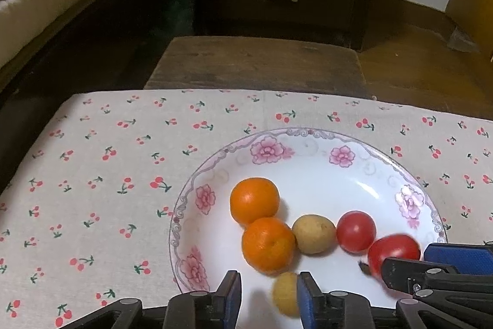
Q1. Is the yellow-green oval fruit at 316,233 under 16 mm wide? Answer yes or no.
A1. No

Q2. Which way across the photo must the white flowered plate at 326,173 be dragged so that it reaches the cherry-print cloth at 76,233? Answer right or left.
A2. Left

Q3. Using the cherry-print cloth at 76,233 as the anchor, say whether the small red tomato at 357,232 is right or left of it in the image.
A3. Right

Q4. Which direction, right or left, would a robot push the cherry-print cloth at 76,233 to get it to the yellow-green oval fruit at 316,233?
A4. Right

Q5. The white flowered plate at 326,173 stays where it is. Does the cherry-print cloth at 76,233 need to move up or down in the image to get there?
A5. Up

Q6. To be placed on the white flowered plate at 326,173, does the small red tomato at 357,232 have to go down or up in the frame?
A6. Up

